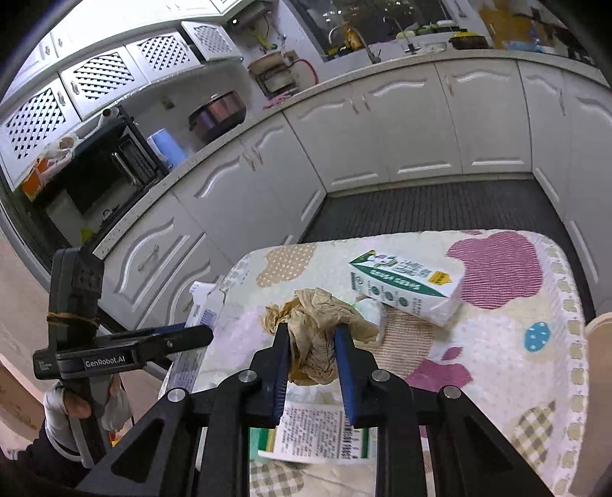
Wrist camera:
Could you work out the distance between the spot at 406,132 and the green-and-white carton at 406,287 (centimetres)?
120.7 cm
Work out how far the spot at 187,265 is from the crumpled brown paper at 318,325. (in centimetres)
80.0 cm
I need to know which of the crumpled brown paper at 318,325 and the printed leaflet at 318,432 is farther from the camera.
the printed leaflet
